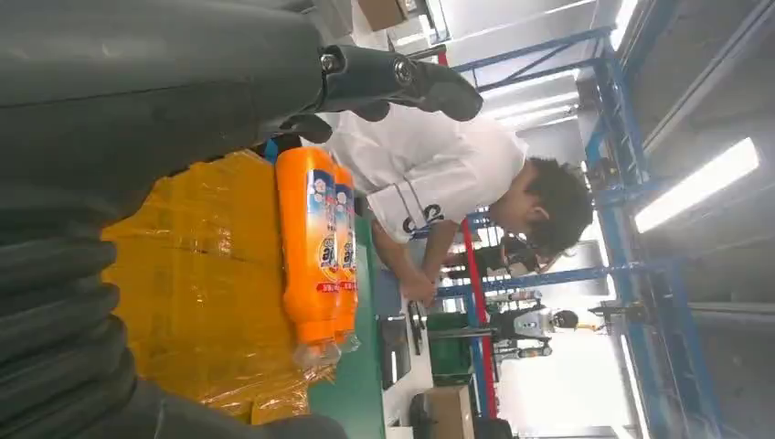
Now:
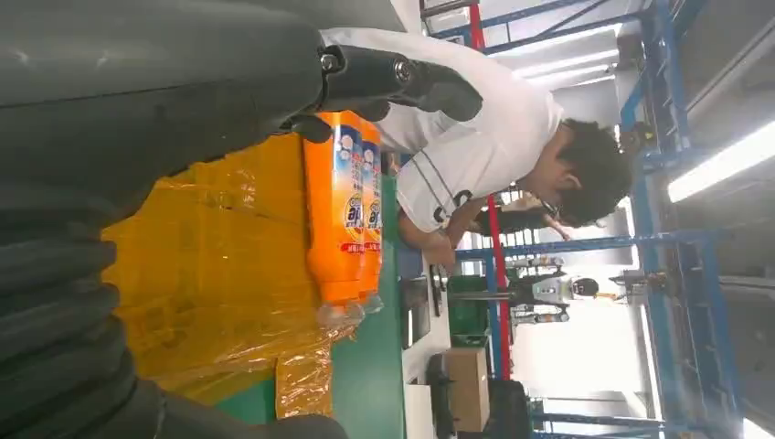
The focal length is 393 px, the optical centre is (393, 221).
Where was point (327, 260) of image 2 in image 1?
[302, 300]
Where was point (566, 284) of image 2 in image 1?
[546, 318]
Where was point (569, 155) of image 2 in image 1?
[536, 188]
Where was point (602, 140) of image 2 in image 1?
[564, 176]
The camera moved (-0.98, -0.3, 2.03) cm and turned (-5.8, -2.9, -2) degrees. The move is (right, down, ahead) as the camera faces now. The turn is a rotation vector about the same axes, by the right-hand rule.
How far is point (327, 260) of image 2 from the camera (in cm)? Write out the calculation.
Match in image 1: (302, 300)
Lens distortion: small
With the camera's turn undone = (302, 300) rotated by (5.8, 2.9, 2) degrees = (322, 256)
Disparity in x = 322 - 327 = -5 px, too small to triangulate
Depth ≈ 49.6 cm
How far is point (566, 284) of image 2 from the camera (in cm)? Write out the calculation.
Match in image 1: (546, 318)
Lens distortion: small
With the camera's turn undone = (546, 318) rotated by (5.8, 2.9, 2) degrees = (563, 284)
Disparity in x = 563 - 566 = -3 px, too small to triangulate
Depth ≈ 304.3 cm
